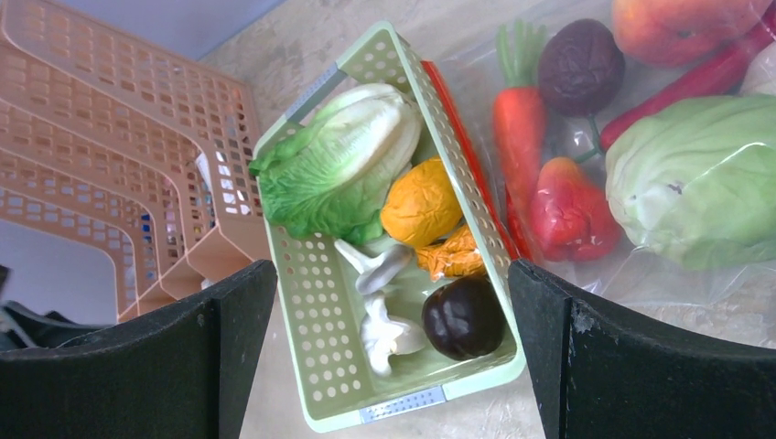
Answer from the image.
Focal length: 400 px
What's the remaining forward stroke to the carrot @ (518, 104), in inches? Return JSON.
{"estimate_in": 7}
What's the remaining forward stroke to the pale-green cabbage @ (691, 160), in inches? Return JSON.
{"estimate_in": 2}
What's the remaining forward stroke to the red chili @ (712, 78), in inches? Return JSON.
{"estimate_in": 5}
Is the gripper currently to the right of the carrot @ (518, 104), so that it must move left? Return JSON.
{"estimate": false}
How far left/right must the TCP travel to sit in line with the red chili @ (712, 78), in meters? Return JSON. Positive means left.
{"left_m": -0.19}
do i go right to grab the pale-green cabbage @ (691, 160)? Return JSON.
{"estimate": true}
